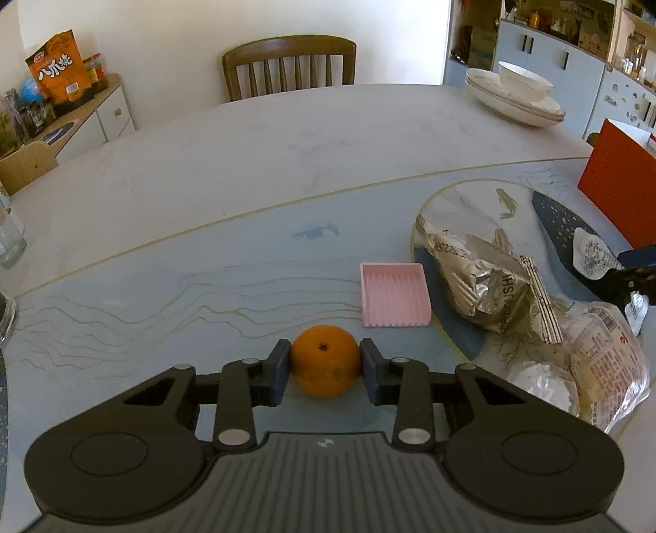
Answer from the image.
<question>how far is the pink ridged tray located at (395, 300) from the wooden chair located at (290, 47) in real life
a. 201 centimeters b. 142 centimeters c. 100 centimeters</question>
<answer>c.</answer>
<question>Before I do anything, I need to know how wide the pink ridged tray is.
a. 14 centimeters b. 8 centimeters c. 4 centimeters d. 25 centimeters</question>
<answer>c.</answer>
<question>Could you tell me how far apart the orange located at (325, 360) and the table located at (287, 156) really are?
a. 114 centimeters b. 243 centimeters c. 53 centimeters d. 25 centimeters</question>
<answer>d.</answer>
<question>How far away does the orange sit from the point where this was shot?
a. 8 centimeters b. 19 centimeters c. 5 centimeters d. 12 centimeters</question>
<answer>d.</answer>
